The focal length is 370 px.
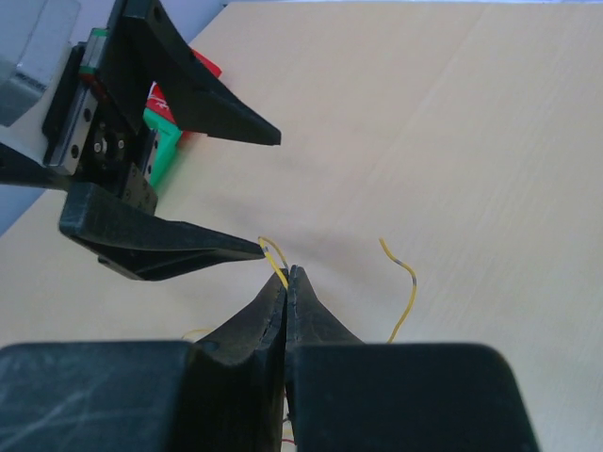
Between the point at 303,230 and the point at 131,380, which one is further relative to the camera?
the point at 303,230

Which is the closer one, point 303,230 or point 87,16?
point 303,230

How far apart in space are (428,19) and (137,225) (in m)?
0.460

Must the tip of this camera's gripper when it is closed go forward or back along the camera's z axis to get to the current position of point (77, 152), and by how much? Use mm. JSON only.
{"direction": "forward", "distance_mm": 23}

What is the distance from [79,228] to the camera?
14.9 cm

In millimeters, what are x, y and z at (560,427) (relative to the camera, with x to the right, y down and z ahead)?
(151, 117, 217)

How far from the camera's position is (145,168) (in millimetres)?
239

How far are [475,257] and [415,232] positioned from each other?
0.052 m

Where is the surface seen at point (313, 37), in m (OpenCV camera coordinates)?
(0.015, -0.285, 0.549)

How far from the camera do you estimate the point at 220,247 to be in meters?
0.213

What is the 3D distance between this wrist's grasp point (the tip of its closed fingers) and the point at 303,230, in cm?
21.7

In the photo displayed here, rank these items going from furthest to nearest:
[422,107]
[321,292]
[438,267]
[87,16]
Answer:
[87,16] > [422,107] > [321,292] > [438,267]

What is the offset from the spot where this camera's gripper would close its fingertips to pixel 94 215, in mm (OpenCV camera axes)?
(-83, -25, 7)

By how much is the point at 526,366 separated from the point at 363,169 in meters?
0.222

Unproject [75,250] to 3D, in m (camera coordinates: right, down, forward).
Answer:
(-0.301, 0.029, 0.489)

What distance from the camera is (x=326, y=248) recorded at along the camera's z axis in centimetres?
34.5

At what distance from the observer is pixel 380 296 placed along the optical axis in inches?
11.84

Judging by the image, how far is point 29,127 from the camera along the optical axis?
0.155m

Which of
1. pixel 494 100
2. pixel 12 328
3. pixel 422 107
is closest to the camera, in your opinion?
pixel 494 100

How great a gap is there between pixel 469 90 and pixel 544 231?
17.7cm

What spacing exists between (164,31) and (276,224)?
0.706 ft

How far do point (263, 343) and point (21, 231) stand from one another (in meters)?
0.655

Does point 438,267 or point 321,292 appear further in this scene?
point 321,292

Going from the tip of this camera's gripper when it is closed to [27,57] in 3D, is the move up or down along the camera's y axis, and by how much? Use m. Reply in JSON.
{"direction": "up", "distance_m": 0.074}

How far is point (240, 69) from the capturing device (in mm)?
579

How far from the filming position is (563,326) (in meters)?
0.243

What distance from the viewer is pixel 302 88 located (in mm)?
490
